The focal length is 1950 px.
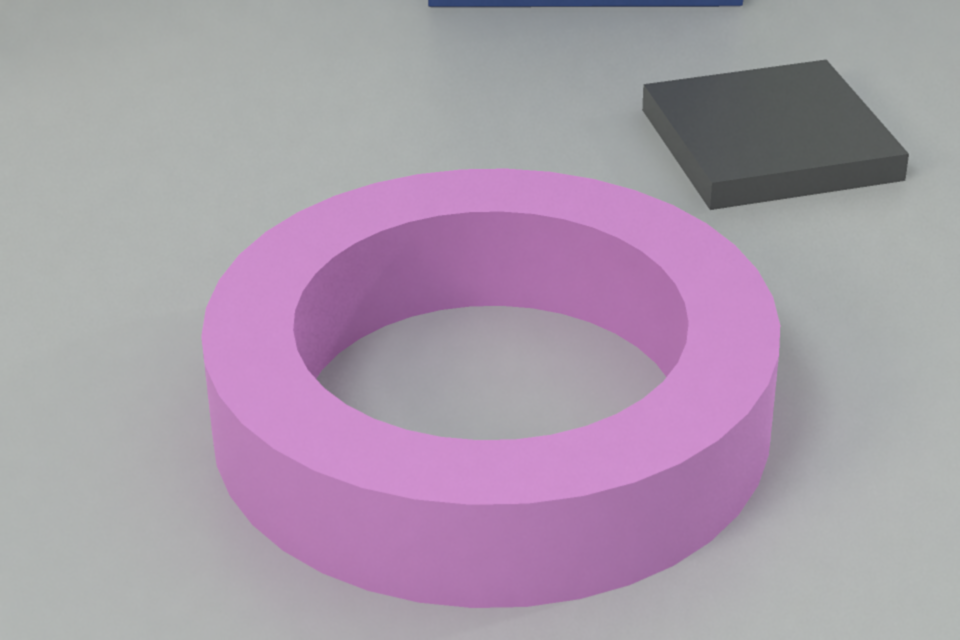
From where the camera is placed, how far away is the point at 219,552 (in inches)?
14.04

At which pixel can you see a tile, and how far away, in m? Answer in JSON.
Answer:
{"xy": [772, 134], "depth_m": 0.465}

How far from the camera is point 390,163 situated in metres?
0.470

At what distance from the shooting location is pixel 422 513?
0.333 meters

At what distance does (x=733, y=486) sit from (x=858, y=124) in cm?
14.3

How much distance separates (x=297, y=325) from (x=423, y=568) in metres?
0.064

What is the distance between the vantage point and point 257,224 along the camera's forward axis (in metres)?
0.448

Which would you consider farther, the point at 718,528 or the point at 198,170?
the point at 198,170

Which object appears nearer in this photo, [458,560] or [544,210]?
[458,560]

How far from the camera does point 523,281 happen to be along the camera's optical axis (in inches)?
16.36

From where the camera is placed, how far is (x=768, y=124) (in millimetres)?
469

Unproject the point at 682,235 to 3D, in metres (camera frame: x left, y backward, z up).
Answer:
(-0.041, -0.398, 0.017)

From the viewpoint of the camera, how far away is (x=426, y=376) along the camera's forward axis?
40.0 centimetres

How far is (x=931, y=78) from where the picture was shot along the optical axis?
50.2cm

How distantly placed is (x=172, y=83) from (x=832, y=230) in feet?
0.575

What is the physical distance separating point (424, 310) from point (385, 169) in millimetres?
61

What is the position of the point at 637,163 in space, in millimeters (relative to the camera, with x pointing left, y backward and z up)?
(-38, -469, 38)

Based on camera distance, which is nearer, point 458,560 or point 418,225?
point 458,560
